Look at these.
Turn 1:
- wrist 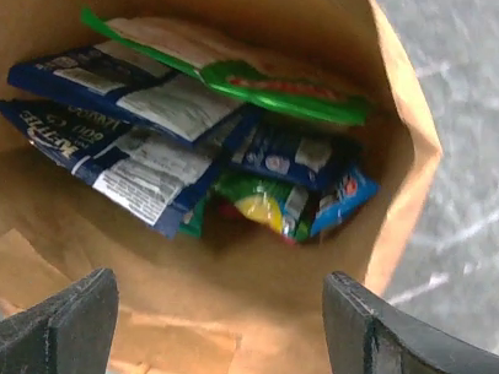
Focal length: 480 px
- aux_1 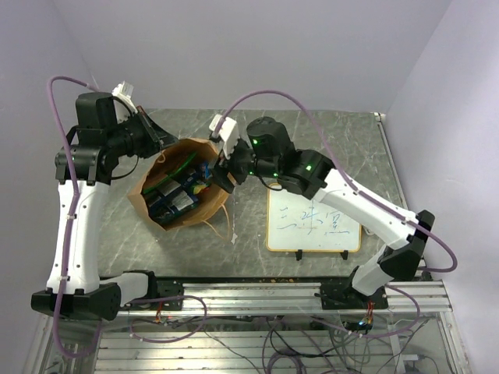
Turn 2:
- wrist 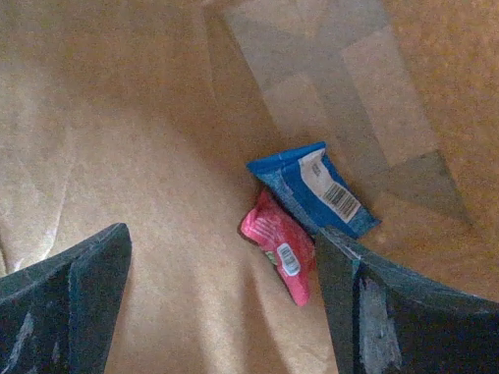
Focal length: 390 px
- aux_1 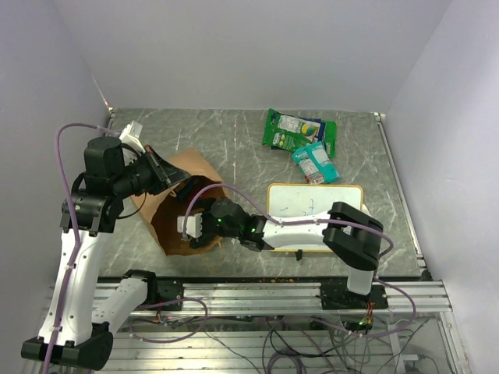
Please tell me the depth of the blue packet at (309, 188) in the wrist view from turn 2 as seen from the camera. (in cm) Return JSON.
{"estimate_cm": 31.8}
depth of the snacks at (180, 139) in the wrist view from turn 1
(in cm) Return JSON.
{"estimate_cm": 32.3}
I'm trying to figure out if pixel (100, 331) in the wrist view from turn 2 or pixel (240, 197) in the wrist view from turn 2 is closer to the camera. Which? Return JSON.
{"estimate": "pixel (100, 331) in the wrist view from turn 2"}
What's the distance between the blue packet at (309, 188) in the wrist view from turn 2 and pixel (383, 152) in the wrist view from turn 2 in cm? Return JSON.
{"estimate_cm": 7.8}
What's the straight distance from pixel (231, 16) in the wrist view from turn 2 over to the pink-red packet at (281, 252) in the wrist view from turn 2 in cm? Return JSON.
{"estimate_cm": 20.2}
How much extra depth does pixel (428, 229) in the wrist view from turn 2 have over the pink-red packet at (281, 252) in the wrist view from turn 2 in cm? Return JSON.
{"estimate_cm": 5.6}
